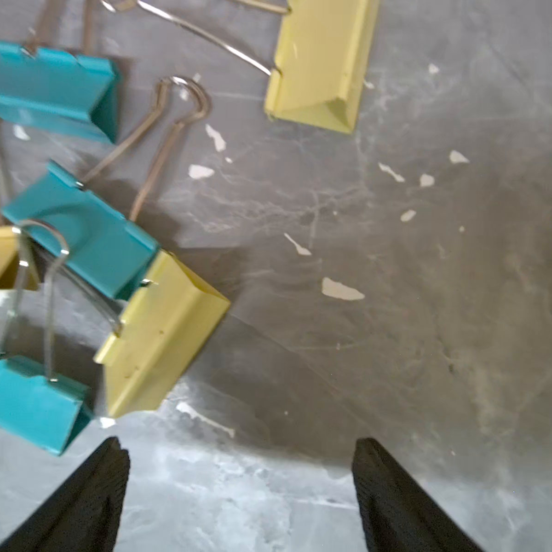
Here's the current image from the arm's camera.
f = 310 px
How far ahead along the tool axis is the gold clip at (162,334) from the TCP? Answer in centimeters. 2.2cm
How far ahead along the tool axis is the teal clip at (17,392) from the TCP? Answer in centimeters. 2.7cm
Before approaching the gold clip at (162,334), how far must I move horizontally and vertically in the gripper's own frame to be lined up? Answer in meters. left by 0.025m and up by 0.026m
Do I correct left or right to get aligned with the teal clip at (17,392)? left
